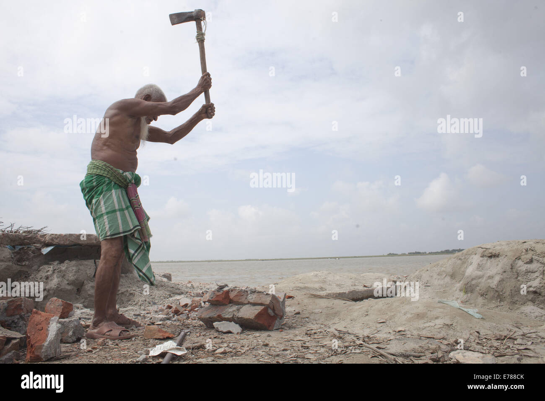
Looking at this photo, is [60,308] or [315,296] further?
[315,296]

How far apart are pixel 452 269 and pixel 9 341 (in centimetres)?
464

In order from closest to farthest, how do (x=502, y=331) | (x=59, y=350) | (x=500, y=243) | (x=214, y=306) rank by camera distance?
(x=59, y=350)
(x=502, y=331)
(x=214, y=306)
(x=500, y=243)

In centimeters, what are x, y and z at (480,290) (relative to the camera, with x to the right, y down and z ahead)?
(232, 100, 394)

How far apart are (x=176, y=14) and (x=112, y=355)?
11.9 ft

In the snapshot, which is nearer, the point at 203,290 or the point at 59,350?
the point at 59,350

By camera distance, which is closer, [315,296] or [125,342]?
[125,342]

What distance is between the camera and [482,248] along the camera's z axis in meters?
4.30

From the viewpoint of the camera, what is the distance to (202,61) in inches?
153

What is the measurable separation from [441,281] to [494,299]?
2.62 ft

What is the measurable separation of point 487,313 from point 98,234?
11.7 feet

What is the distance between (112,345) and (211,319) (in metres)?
0.86

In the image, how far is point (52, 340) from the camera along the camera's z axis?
234cm

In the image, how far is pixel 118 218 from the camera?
309cm

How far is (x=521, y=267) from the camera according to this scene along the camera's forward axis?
3801mm

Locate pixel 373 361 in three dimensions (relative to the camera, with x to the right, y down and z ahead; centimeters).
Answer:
(63, 100, 220)

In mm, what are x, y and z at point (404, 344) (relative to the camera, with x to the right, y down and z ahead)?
(952, 1040, 2549)

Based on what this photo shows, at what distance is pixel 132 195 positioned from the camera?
330 cm

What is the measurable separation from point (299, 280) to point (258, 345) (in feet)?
14.8

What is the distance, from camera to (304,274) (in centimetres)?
781

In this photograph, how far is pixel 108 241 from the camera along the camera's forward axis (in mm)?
3027

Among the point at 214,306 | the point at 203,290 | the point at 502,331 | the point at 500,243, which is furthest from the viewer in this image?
the point at 203,290
